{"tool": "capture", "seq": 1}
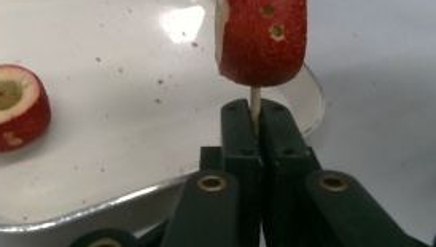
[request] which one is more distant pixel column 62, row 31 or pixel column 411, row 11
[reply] pixel column 411, row 11
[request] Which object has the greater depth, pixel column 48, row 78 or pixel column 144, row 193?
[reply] pixel column 48, row 78
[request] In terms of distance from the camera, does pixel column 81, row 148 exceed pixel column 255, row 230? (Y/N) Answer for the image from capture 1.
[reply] Y
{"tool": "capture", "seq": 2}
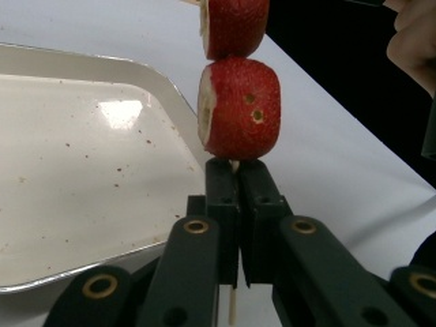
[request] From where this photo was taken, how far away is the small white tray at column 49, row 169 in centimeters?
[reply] 14.5
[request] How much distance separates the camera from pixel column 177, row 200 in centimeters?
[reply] 17.3
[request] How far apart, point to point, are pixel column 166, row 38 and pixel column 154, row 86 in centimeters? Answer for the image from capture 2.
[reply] 12.8
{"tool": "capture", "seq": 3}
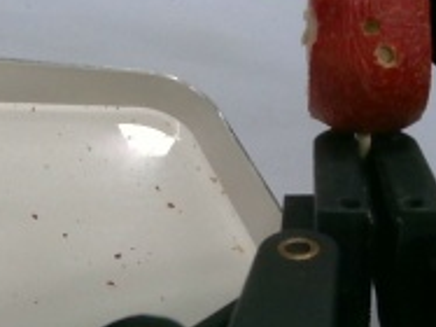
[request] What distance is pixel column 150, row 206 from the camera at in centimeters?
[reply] 21.2
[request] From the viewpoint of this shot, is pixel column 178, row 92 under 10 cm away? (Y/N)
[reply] N
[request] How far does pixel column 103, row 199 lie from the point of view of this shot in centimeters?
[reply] 20.7
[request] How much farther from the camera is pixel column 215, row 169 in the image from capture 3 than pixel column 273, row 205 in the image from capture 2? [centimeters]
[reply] 16.9
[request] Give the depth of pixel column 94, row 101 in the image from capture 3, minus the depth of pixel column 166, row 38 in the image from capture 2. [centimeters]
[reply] -8.7
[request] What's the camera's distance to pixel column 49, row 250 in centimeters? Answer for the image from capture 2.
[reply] 12.0
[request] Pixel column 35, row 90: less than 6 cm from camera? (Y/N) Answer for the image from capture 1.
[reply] N
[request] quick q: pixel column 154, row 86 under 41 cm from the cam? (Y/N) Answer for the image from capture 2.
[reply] Y
